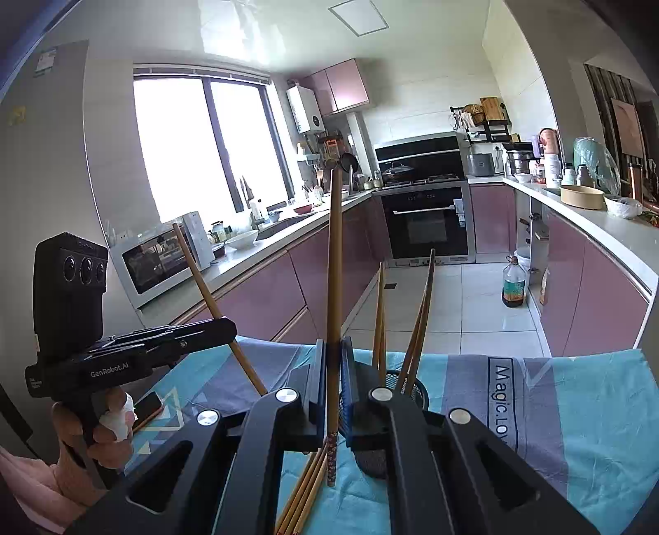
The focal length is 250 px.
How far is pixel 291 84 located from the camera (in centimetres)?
200.7

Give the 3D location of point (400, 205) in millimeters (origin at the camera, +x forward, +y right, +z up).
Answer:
(2169, 631, 724)

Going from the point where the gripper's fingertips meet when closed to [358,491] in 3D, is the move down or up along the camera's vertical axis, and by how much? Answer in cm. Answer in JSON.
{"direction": "down", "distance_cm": 18.6}

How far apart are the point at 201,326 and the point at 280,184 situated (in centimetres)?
236.8

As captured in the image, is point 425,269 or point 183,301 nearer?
point 183,301

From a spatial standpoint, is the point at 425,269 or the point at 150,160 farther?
the point at 425,269

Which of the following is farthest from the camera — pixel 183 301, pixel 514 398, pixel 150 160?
pixel 150 160

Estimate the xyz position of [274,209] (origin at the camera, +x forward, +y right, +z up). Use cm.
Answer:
(216.3, -50.9, 67.9)

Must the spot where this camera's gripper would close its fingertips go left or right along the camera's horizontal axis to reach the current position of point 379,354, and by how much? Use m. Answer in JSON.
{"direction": "right", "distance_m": 0.048}

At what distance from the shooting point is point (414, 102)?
2.045 m

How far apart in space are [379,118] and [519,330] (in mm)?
2442

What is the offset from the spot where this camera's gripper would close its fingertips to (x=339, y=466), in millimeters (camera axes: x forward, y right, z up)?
(112, 9, -175)

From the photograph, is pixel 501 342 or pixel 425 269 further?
pixel 425 269

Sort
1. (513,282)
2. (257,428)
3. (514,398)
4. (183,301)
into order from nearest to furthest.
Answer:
1. (257,428)
2. (514,398)
3. (183,301)
4. (513,282)

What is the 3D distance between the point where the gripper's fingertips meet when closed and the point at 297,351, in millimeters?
341

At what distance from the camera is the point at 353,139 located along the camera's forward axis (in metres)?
2.490

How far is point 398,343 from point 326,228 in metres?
0.830

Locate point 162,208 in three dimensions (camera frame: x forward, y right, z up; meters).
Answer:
(1.218, -1.005, 0.455)

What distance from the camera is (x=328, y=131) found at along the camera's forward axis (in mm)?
2509

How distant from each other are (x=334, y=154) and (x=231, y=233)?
1.619 m

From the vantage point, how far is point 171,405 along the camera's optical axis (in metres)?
0.385

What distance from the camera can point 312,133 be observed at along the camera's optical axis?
7.573ft

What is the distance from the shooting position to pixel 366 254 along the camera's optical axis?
7.007ft

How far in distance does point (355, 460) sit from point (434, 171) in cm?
255.3

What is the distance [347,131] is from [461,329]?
7.774ft

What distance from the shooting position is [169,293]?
31.97 inches

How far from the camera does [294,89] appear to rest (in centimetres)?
194.0
